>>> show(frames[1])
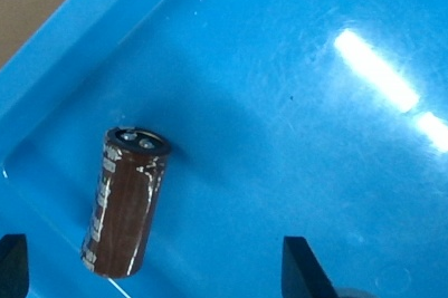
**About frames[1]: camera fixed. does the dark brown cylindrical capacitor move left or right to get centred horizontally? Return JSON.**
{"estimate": "right"}

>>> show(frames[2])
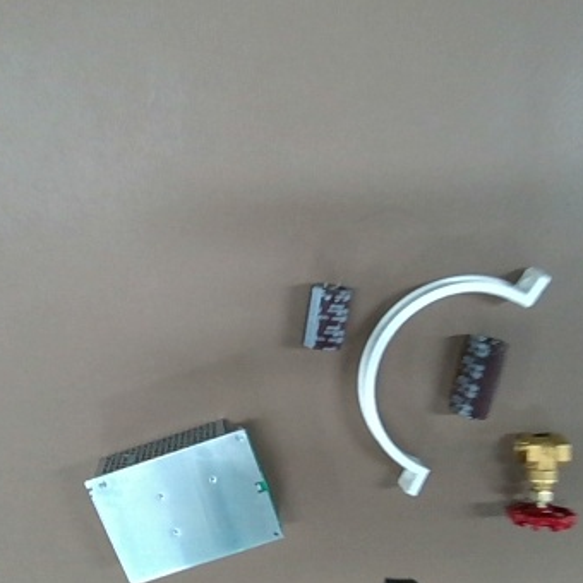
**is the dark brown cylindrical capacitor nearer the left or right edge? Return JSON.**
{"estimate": "right"}

